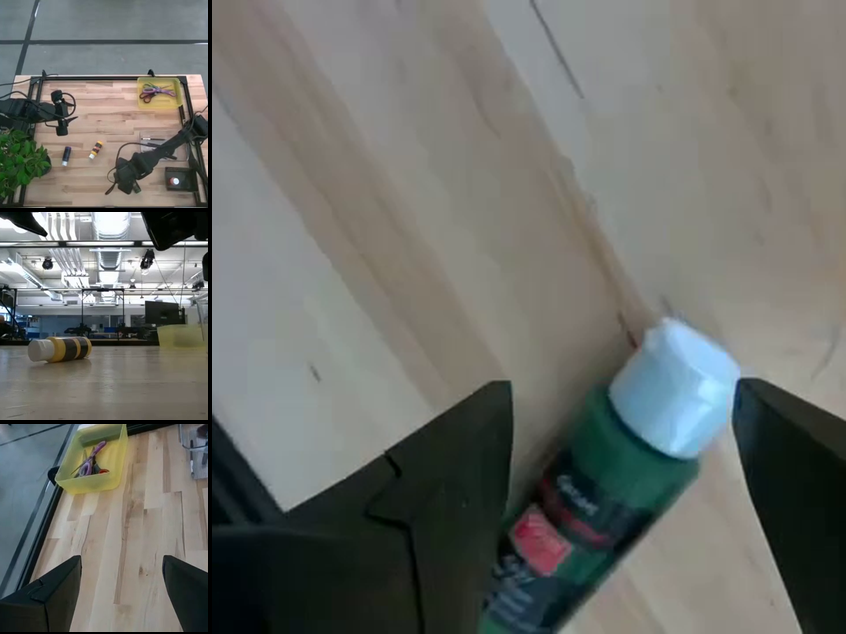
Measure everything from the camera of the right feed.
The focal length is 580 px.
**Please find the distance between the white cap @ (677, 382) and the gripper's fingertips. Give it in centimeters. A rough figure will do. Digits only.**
3

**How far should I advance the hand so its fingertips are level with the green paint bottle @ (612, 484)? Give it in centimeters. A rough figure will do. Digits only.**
2

